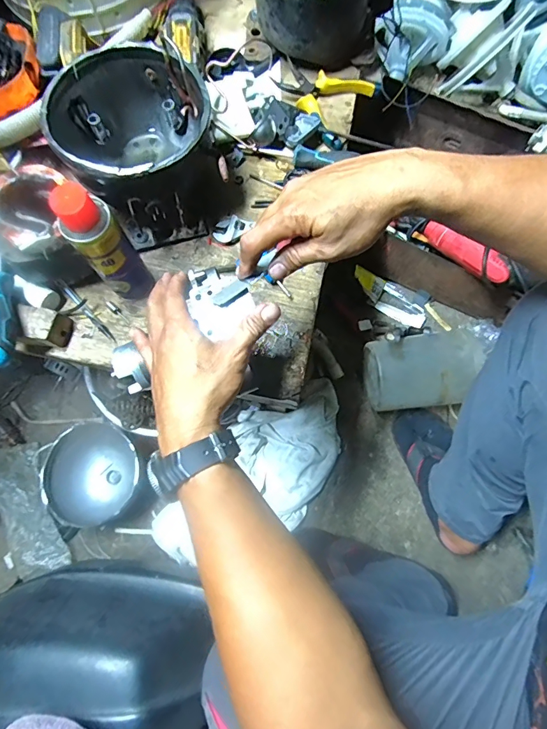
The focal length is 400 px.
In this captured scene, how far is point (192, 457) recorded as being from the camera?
0.969 feet

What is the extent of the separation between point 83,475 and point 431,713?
0.643 metres

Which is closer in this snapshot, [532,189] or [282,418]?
[532,189]

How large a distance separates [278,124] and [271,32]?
0.132 m

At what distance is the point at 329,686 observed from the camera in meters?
0.252

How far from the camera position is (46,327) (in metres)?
0.471

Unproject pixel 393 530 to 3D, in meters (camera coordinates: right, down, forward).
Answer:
(0.220, 0.304, 0.738)

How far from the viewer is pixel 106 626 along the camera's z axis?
463 mm

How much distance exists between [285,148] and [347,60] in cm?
16.8

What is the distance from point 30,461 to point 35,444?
1.34 inches

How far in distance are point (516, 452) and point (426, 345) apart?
25.8 centimetres

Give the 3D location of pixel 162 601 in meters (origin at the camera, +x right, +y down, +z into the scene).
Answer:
(-0.139, 0.296, 0.503)

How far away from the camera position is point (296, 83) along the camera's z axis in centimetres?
60.0

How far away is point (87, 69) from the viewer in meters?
0.475

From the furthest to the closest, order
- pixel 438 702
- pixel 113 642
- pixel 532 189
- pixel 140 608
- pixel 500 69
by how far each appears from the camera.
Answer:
1. pixel 500 69
2. pixel 140 608
3. pixel 113 642
4. pixel 438 702
5. pixel 532 189

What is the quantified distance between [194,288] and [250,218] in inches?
7.76

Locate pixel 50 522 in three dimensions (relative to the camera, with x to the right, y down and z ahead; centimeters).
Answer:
(-40.2, 28.6, 72.7)

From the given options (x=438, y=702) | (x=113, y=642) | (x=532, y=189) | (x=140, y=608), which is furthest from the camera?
(x=140, y=608)

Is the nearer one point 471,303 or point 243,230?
point 243,230

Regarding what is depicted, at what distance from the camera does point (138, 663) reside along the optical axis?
43.5 cm

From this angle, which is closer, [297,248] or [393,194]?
[393,194]

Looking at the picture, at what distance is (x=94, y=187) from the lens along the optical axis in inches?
18.44

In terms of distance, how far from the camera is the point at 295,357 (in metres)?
0.492
